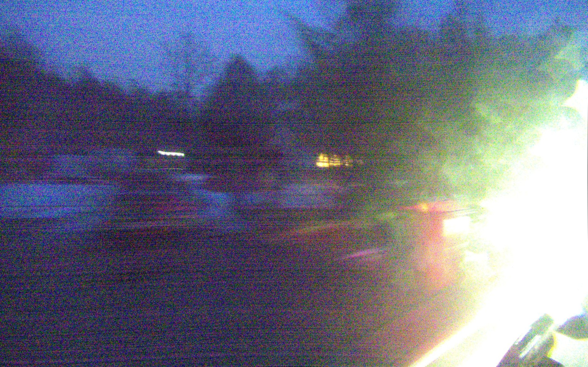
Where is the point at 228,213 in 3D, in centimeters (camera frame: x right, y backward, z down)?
(-195, -967, 101)

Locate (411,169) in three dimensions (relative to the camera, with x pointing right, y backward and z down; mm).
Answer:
(3892, -9733, -315)

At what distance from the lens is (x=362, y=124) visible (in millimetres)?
7661

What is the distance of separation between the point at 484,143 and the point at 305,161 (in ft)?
31.3

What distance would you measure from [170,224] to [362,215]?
4.69 m

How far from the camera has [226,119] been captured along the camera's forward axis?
1843cm

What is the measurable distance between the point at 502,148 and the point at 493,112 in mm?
2288

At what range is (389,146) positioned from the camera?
8508mm

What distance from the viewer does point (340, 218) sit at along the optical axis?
296 inches

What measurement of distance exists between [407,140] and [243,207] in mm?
5782

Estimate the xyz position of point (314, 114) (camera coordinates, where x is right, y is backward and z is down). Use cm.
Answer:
(63, -785, -164)

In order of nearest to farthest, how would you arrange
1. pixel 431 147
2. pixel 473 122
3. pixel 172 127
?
pixel 431 147 → pixel 473 122 → pixel 172 127

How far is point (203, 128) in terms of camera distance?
2065cm

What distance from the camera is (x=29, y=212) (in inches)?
350

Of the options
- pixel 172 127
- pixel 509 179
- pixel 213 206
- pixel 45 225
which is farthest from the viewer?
pixel 172 127

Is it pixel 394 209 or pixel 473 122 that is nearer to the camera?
pixel 394 209

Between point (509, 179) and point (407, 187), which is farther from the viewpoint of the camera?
point (509, 179)

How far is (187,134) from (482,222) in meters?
53.4

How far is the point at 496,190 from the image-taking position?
1428cm

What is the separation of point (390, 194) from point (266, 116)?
4.63 metres

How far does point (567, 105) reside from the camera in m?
42.9

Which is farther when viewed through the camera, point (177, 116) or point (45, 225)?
point (177, 116)

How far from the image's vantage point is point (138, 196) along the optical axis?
539 cm
